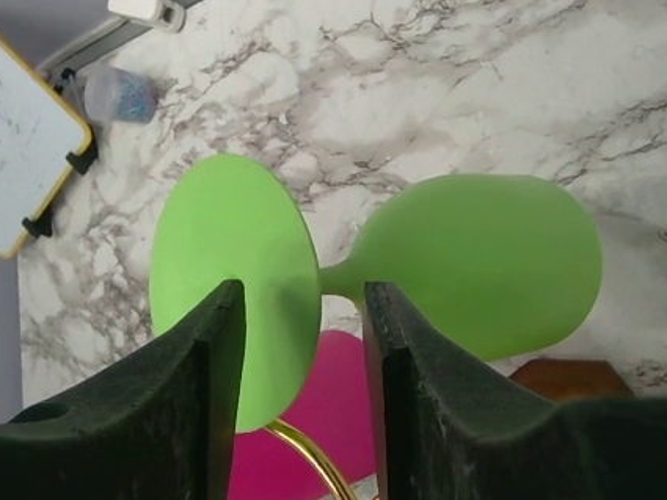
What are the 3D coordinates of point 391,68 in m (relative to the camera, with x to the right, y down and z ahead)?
(0.043, -0.136, 0.454)

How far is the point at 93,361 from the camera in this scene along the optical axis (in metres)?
0.77

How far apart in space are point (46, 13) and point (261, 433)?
0.64 m

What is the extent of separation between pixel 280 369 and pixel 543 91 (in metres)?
0.29

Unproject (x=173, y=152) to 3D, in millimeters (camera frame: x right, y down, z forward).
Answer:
(-168, -103, 644)

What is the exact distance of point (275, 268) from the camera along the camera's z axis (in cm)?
15.8

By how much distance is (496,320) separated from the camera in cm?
22.5

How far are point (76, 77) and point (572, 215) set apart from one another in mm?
720

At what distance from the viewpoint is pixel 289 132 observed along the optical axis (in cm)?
52.8

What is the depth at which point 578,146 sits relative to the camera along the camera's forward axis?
0.36 metres

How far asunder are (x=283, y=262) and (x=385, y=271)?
4.9 centimetres

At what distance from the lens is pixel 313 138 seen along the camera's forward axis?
509 mm

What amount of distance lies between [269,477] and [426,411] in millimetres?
222

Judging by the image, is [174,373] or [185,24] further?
[185,24]

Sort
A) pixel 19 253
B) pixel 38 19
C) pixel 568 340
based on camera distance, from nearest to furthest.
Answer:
pixel 568 340 → pixel 38 19 → pixel 19 253

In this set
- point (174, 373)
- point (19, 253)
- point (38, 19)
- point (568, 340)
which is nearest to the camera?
point (174, 373)

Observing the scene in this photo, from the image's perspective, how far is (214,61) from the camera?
59.4cm

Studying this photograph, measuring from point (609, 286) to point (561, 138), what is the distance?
0.302 ft

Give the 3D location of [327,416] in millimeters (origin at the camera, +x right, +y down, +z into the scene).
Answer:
(-3, 80, 303)

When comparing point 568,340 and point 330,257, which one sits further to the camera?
point 330,257

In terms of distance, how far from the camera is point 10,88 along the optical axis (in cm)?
71.8

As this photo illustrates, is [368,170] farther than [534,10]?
Yes

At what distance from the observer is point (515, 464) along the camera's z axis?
0.04 metres
